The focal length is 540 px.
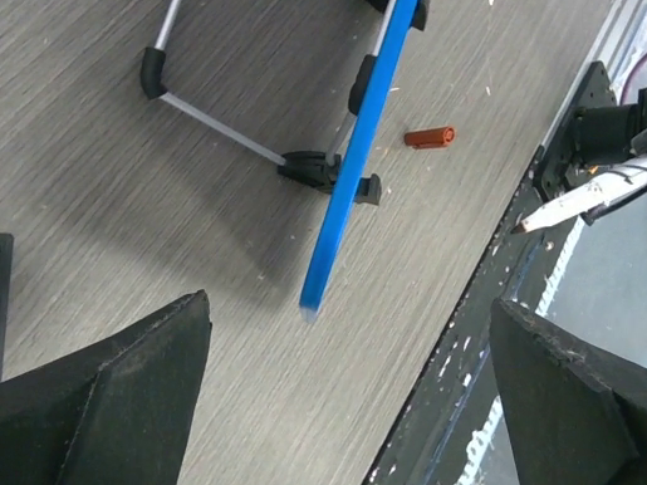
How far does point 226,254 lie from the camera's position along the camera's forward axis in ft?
1.073

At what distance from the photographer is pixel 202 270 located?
318mm

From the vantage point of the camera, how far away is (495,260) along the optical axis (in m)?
0.506

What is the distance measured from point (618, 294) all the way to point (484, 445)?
32.2 cm

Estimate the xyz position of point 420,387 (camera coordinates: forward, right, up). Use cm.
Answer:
(44.6, 8.1, -12.0)

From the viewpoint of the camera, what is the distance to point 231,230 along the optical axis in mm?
329

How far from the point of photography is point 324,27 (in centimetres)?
36.4

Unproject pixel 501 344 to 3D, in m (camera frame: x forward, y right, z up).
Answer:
(0.133, 0.045, -0.026)

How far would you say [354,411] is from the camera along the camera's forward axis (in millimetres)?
401

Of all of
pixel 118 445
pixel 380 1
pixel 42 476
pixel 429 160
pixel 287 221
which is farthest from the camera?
pixel 429 160

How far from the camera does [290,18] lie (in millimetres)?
347

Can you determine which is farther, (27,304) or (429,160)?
(429,160)

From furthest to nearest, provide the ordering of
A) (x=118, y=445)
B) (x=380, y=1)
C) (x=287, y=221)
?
(x=380, y=1)
(x=287, y=221)
(x=118, y=445)

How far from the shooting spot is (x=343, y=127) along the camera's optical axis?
1.243 ft

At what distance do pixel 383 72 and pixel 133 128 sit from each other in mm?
182

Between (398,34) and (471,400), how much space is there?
408mm

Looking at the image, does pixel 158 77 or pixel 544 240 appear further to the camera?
pixel 544 240

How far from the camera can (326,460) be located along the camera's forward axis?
1.264 ft

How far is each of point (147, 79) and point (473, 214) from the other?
30.6 cm

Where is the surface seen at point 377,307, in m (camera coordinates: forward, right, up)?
(0.410, 0.042, -0.049)

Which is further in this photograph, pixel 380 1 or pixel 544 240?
pixel 544 240

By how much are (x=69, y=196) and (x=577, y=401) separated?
0.252 metres

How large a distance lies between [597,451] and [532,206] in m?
0.499
